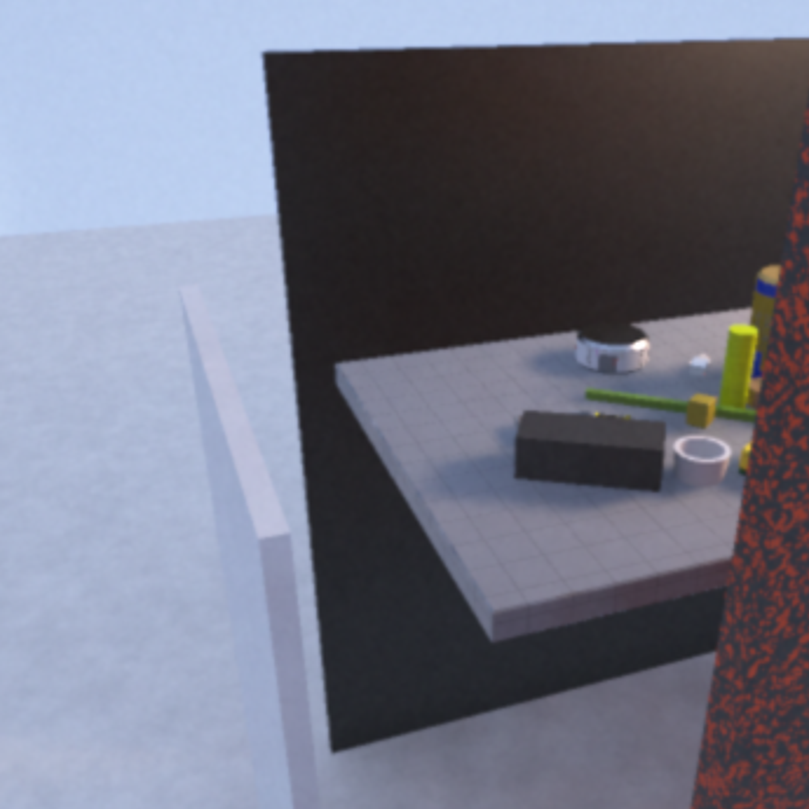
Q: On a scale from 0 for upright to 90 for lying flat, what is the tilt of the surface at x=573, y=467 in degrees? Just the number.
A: 0
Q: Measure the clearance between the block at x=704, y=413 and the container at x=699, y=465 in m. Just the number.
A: 0.071
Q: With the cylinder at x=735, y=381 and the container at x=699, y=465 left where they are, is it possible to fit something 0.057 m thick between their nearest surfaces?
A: yes
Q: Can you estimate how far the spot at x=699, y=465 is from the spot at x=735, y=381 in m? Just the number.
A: 0.170
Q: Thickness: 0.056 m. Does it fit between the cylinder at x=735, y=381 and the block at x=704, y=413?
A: no
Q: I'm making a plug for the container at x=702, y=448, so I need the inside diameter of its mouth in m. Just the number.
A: 0.042
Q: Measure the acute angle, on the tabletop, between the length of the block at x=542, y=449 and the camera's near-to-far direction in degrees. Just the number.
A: 75
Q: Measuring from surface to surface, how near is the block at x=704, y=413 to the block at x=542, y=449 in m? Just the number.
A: 0.089
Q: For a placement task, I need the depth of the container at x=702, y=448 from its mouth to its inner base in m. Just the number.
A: 0.021
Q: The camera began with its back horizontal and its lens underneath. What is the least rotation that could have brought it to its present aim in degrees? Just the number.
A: 65
